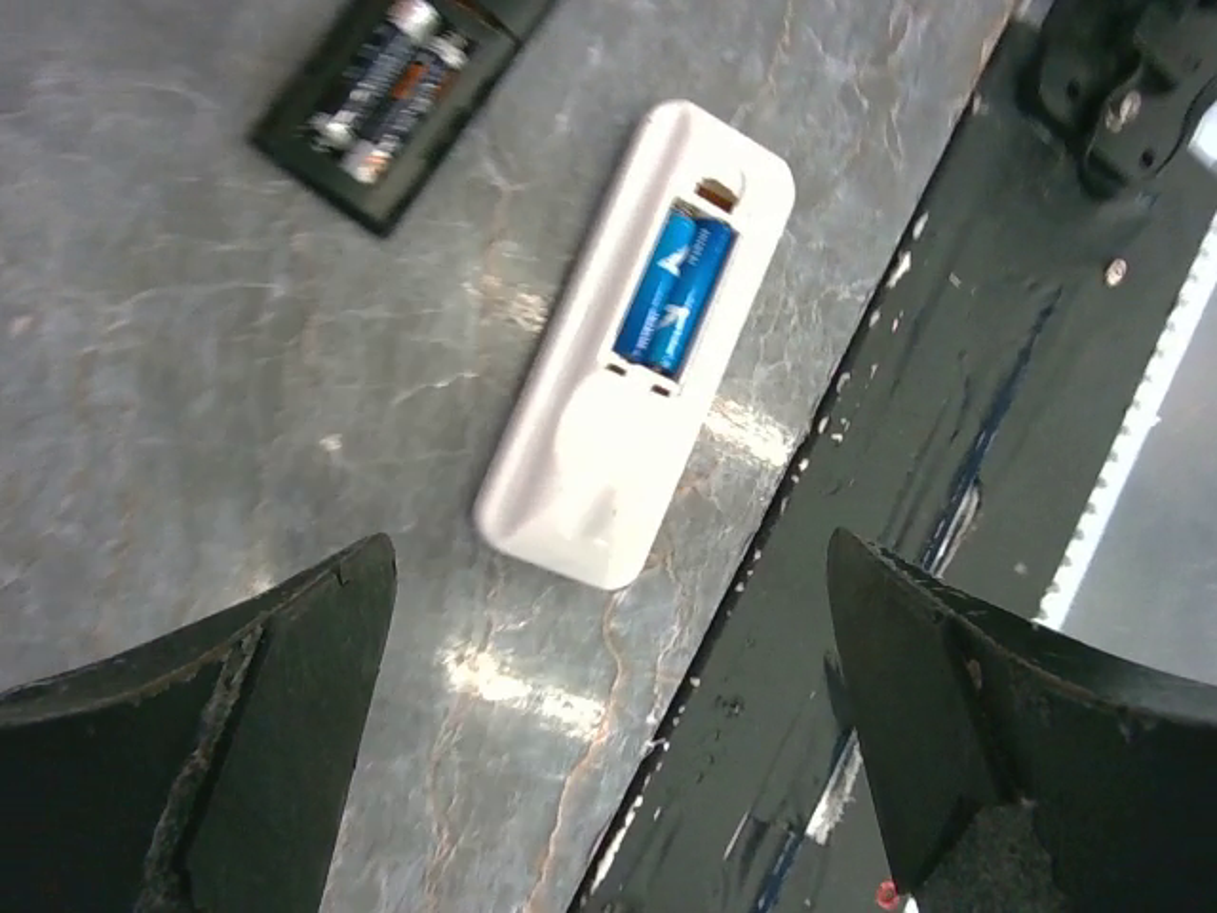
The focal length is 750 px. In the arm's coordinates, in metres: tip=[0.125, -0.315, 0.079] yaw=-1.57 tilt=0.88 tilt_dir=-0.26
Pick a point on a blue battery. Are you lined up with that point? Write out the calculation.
Blue battery: at (674, 246)
Going straight down, the gripper lands at: (554, 526)
Gap right in the picture ~ 0.032 m
Gap up in the picture ~ 0.075 m
Picture right, in the arm's axes = (cos(yaw), sin(yaw)) = (cos(-1.57), sin(-1.57)) = (0.001, -1.000)
Picture up, in the arm's axes = (-sin(yaw), cos(yaw)) = (1.000, 0.001)
Move = gap right * picture right + gap up * picture up = 0.032 * (0.001, -1.000) + 0.075 * (1.000, 0.001) = (0.075, -0.032) m
Target = tip + move = (0.125, -0.315) + (0.075, -0.032) = (0.200, -0.347) m
Length of the move = sqrt(0.075**2 + (-0.032)**2) = 0.082 m
Lined up (within 0.02 m)? 0.082 >= 0.02, so no
